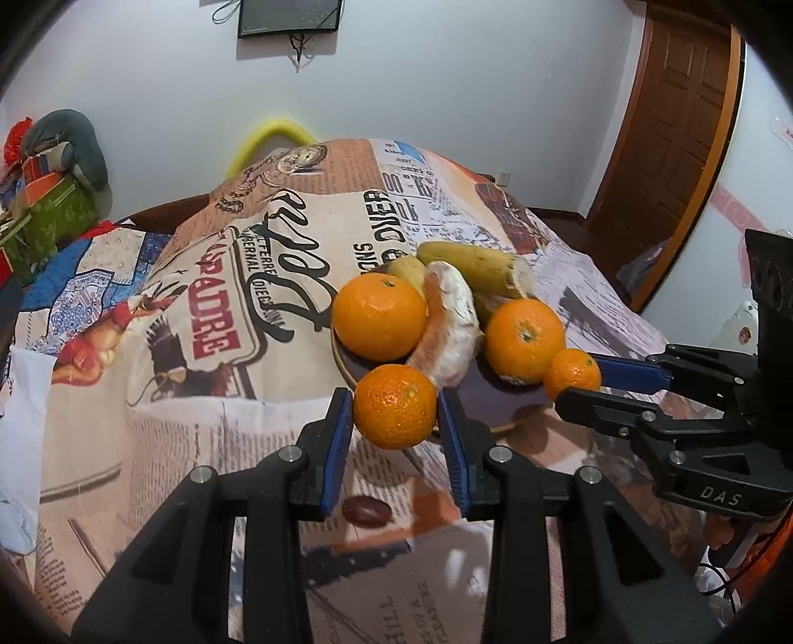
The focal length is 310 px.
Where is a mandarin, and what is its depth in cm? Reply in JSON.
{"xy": [395, 406], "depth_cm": 11.1}
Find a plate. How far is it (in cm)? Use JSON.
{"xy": [501, 406], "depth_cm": 19.7}
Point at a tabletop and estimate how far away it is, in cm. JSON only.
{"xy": [174, 436], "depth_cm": 14.2}
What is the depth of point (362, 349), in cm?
20.0
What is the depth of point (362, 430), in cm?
11.6
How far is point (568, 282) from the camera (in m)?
0.339
